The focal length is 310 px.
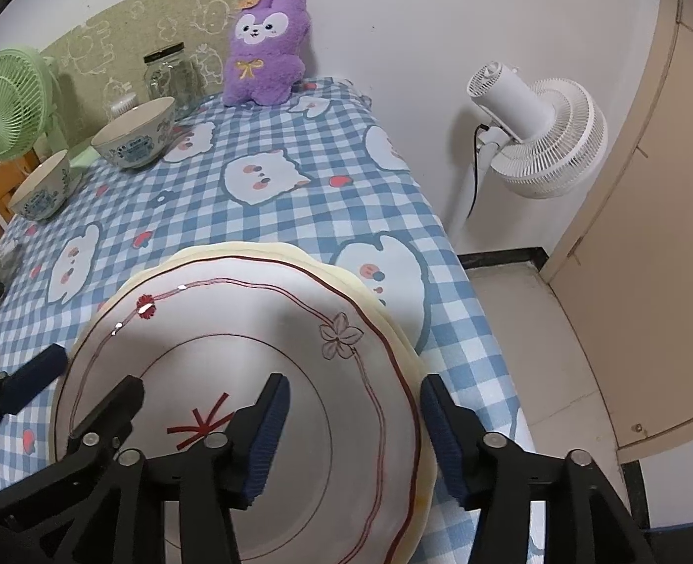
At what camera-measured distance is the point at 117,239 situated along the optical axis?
0.240 meters

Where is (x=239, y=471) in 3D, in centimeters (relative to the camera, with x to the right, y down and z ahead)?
(-2.7, 4.7, 6.2)

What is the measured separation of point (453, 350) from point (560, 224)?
113.2 cm

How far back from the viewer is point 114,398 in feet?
0.301

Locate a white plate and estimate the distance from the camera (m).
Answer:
(238, 321), 0.143 m

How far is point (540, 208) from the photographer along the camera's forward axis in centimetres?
91.8

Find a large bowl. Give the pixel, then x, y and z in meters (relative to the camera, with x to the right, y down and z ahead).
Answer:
(134, 132), at (-0.240, -0.174, 0.254)

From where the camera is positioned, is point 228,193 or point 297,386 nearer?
point 297,386

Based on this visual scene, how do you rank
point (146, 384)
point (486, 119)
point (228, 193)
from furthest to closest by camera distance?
point (486, 119) → point (228, 193) → point (146, 384)

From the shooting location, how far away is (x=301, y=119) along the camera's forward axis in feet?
1.175

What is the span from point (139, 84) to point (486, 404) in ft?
2.322

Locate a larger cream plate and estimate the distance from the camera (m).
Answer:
[257,251], 0.148 m

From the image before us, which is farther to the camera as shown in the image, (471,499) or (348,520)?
(348,520)

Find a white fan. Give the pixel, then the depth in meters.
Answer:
(534,132), 0.432 meters

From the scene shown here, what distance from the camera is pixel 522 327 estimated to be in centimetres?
99.7

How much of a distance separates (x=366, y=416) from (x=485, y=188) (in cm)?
89.2

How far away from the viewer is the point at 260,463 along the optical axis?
0.229 feet

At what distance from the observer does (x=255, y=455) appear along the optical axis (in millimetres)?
69

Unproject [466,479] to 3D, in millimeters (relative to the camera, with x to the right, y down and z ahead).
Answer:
(31, 50, 61)

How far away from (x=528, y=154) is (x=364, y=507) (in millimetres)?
586

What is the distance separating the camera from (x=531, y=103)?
39.3 cm
